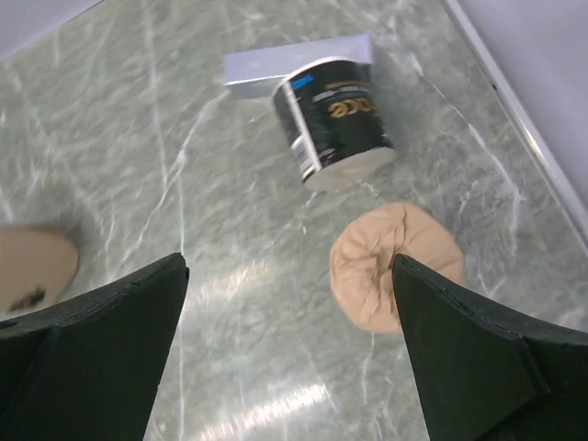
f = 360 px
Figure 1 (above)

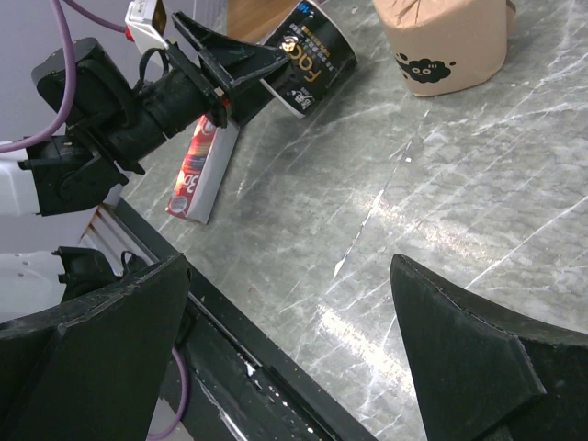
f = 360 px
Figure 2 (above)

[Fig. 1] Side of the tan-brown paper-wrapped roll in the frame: right.
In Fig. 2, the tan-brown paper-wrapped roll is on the right.
